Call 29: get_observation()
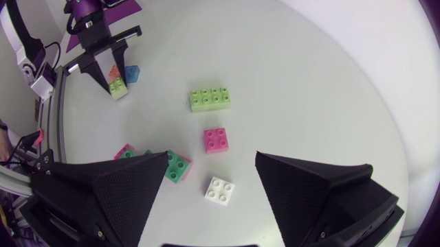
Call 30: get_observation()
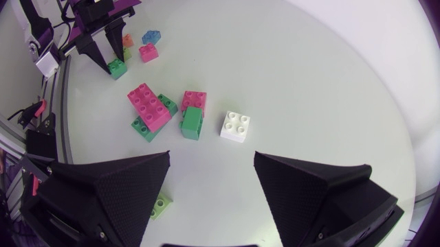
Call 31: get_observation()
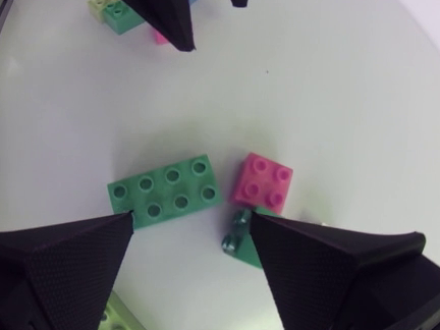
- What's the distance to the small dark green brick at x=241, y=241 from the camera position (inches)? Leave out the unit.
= 4
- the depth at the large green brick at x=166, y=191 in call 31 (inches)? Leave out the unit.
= 5
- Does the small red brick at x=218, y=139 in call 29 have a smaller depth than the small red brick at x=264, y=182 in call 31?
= No.
